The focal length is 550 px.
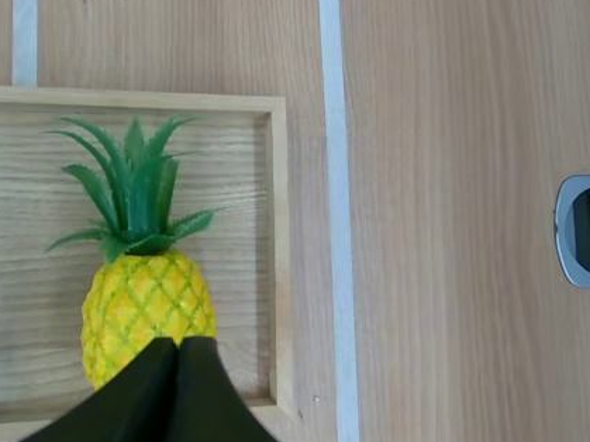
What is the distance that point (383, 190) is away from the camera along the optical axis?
1.031ft

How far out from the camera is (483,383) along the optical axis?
32.4 cm

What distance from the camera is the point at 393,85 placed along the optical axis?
1.049 feet

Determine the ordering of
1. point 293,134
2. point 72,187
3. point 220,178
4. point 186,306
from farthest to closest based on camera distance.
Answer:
point 293,134
point 220,178
point 72,187
point 186,306

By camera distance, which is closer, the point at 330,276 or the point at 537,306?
the point at 330,276

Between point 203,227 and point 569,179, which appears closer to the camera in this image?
point 203,227

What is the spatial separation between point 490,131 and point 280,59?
13.3 cm

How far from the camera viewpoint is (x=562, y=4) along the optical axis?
354 millimetres

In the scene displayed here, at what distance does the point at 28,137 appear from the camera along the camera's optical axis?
0.838 feet

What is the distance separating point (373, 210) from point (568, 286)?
0.131m

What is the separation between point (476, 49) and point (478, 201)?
0.092m

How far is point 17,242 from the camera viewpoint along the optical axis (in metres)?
0.252

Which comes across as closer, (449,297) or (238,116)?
(238,116)

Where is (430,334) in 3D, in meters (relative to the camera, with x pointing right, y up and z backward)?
(0.075, -0.064, -0.317)

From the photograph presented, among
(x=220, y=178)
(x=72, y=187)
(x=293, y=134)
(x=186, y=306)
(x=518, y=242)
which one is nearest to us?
(x=186, y=306)

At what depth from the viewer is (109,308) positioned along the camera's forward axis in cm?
21.3

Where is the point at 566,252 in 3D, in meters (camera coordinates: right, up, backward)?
(0.163, -0.019, -0.343)

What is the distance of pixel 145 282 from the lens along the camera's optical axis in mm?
216

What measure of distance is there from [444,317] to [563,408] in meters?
0.094

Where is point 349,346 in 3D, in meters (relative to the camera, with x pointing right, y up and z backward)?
(0.029, -0.069, -0.304)

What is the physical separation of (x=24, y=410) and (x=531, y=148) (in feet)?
1.036

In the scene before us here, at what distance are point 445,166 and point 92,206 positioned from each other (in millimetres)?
199

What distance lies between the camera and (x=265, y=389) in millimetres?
281
